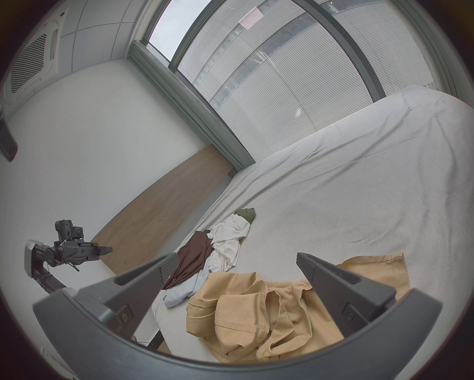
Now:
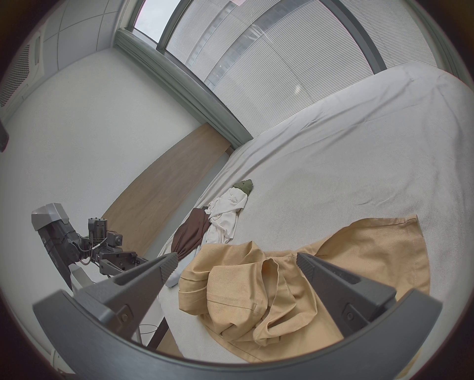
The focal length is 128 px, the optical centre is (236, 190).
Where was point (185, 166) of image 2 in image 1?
[188, 186]
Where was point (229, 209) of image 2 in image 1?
[232, 237]
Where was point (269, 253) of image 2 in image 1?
[271, 284]
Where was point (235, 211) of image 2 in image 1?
[238, 239]
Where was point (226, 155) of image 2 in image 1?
[228, 178]
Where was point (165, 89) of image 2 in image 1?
[174, 108]
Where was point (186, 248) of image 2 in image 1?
[188, 271]
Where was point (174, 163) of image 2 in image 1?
[178, 183]
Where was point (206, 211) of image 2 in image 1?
[208, 235]
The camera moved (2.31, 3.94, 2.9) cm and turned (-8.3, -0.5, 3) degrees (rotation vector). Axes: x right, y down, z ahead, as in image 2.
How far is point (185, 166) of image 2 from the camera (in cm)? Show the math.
In image 1: (188, 186)
Lens distortion: small
With the camera's turn undone = (188, 186) rotated by (8.3, 0.5, -3) degrees = (188, 170)
Shift in y = 170 - 166 = 4 px, too small to triangulate
Estimated depth ≈ 107.2 cm
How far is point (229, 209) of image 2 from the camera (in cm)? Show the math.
In image 1: (232, 237)
Lens distortion: small
With the camera's turn undone = (232, 237) rotated by (8.3, 0.5, -3) degrees = (235, 217)
Shift in y = 217 - 209 = 8 px, too small to triangulate
Estimated depth ≈ 46.1 cm
